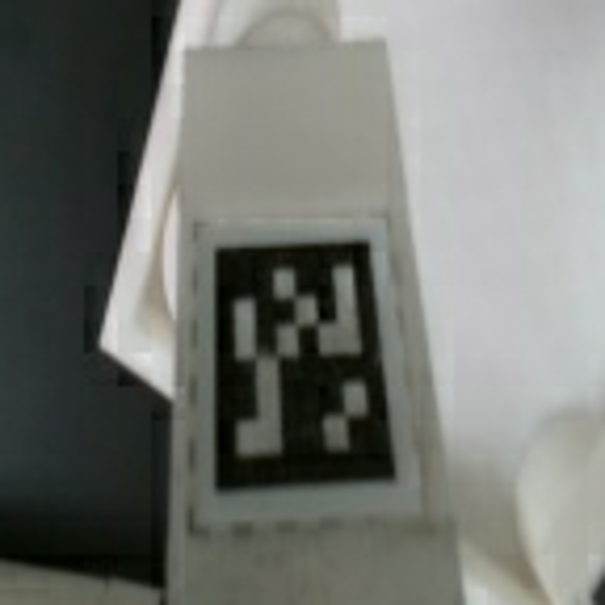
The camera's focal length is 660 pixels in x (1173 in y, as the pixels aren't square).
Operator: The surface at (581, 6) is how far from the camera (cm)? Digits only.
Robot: 20.1
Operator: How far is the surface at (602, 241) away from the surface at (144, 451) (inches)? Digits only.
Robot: 5.7
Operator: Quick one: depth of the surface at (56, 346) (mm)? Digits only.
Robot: 202
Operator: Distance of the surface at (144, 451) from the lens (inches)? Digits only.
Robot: 8.1
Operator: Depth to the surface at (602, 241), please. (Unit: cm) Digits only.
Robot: 20.7
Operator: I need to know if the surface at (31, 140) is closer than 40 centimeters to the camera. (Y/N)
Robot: Y.
